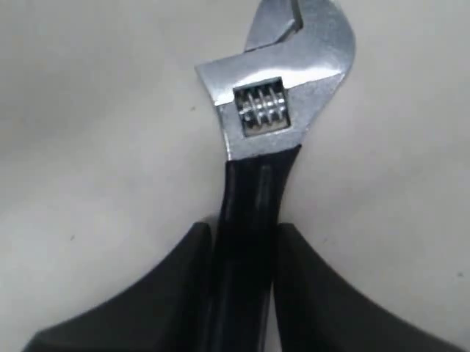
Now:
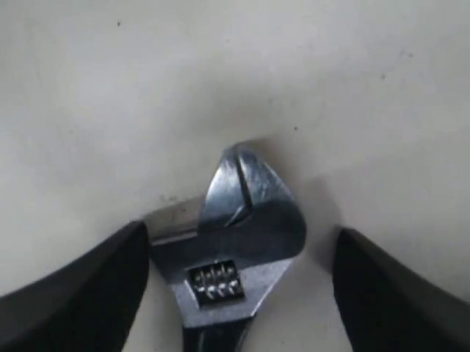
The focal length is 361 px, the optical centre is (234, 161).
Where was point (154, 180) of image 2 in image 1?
out of view
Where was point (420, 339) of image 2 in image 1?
on the gripper
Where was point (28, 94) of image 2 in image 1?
out of view
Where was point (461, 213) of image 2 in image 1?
out of view
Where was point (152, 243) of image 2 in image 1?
on the gripper
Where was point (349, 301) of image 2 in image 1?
on the gripper
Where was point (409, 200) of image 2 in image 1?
out of view
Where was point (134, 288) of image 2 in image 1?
on the gripper
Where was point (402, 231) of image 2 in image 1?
out of view
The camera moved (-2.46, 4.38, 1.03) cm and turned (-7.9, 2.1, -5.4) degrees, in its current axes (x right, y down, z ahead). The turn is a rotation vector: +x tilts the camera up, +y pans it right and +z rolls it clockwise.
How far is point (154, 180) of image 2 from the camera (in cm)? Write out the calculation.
Same point in image 1: out of view, so can't triangulate
Estimated depth: about 11.7 cm
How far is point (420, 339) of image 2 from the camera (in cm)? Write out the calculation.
Same point in image 1: it moves with the camera, so can't triangulate
Estimated depth: about 6.2 cm
